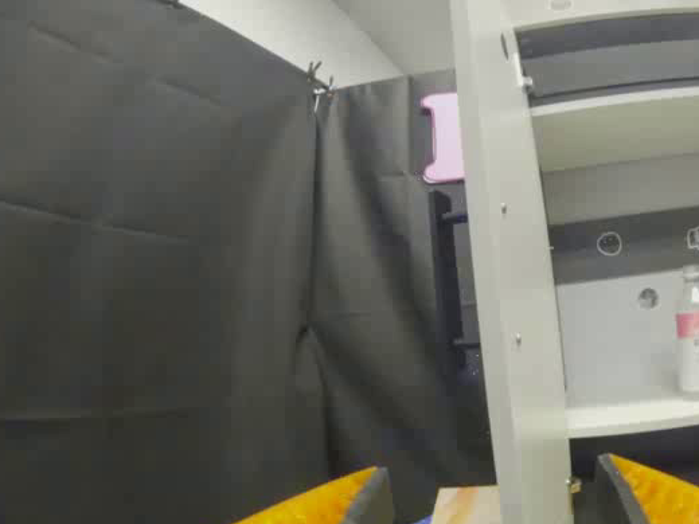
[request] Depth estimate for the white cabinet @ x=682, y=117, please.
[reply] roughly 46.2 centimeters
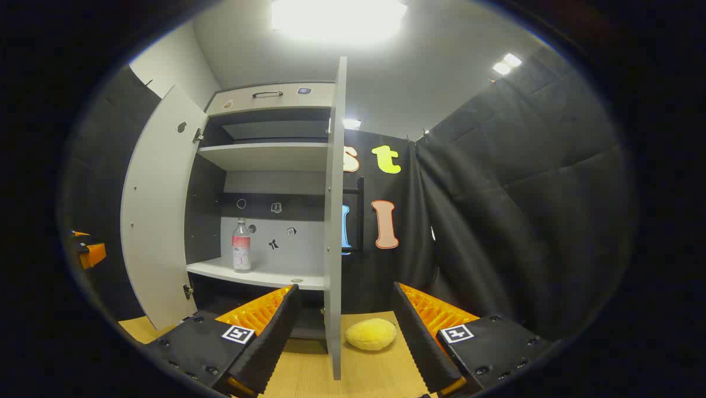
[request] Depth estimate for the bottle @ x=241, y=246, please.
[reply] roughly 52.5 centimeters
